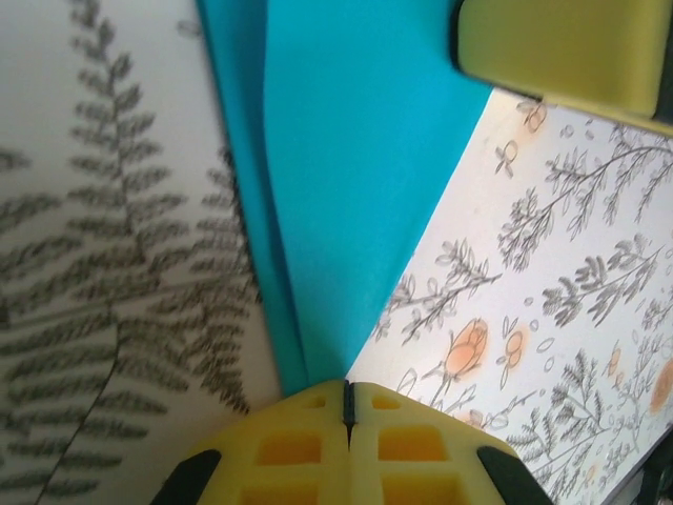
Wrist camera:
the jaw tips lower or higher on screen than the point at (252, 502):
Higher
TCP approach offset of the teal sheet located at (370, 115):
0.016 m
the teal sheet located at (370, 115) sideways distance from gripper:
Right: 0.004 m
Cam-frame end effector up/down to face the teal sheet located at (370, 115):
Up
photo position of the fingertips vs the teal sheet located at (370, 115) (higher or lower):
Lower
